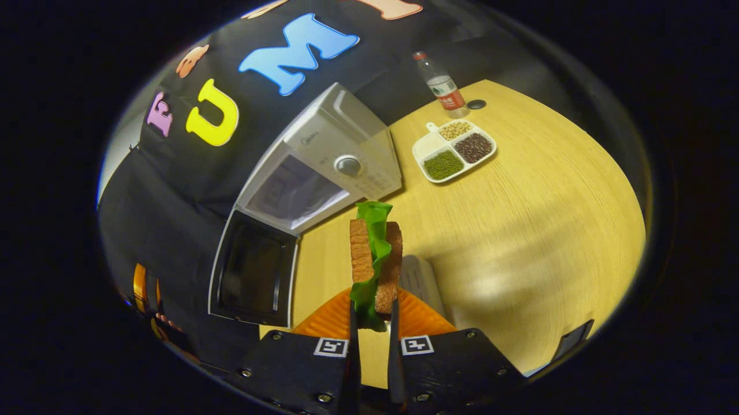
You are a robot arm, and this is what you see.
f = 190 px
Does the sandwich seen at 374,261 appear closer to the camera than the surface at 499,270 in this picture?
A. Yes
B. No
A
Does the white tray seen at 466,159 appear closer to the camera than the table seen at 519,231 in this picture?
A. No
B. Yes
A
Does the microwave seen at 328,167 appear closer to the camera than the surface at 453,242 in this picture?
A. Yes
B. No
B
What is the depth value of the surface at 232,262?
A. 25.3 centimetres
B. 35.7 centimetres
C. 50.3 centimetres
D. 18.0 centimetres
B
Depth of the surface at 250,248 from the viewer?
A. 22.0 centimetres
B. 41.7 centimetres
B
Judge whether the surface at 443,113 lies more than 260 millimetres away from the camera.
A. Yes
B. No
A
